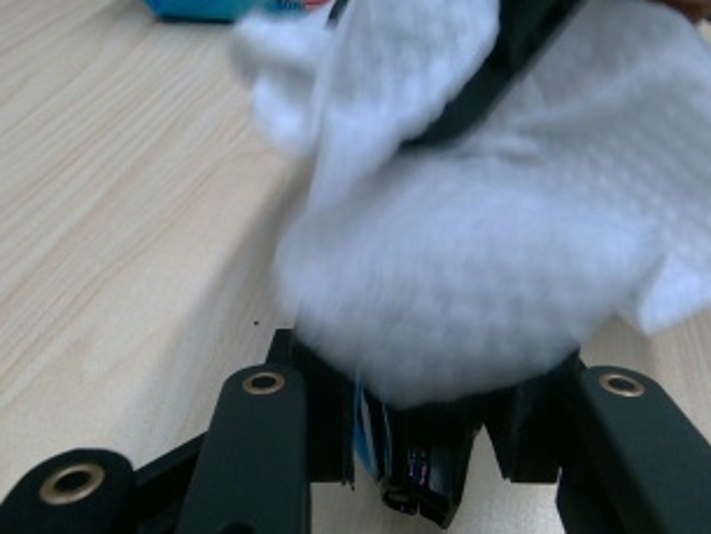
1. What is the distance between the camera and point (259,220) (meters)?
0.18 metres
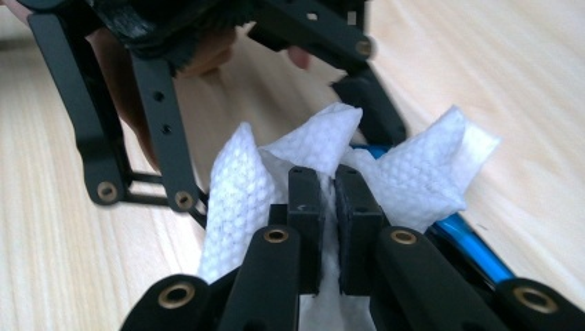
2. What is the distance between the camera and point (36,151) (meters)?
0.17 metres
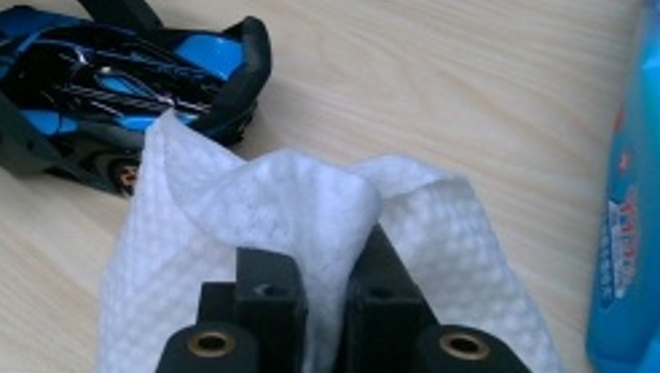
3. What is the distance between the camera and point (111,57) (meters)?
0.20 metres
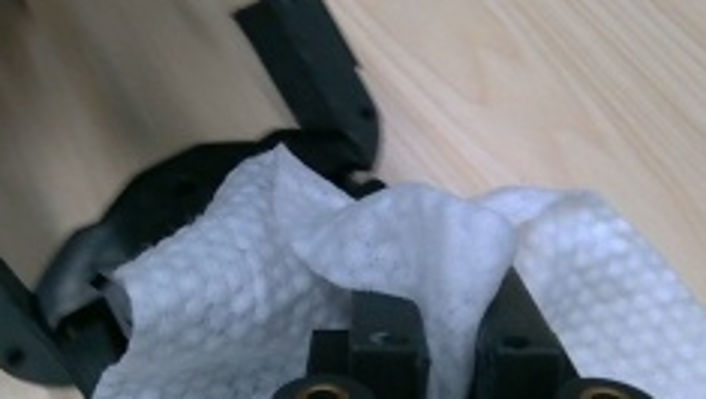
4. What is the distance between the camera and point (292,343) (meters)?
0.09 metres
